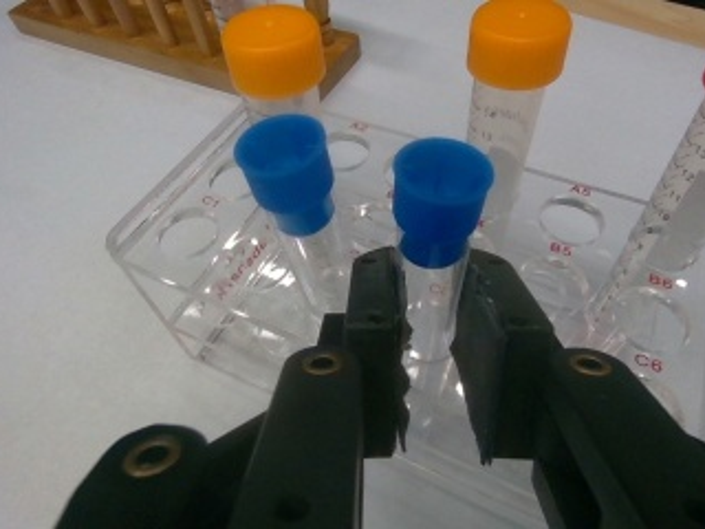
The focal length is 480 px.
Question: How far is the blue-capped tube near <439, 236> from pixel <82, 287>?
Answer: 0.198 meters

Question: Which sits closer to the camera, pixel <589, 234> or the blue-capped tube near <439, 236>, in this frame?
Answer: the blue-capped tube near <439, 236>

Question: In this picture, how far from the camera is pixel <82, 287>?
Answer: 0.216 meters

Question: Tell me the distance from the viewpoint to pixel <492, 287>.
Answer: 0.084 meters

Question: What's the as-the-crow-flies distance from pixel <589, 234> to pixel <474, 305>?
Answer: 0.059 meters

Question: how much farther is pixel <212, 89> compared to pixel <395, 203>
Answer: 0.230 meters

